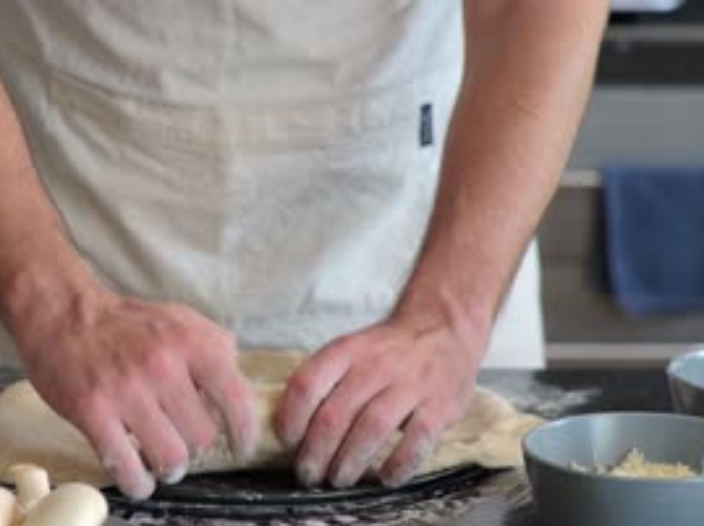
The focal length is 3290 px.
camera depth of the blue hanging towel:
10.2 feet
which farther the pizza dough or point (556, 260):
point (556, 260)
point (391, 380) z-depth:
6.2 feet
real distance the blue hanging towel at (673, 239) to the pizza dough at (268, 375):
3.6 feet
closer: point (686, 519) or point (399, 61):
point (686, 519)
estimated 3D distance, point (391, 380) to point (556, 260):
4.2 feet
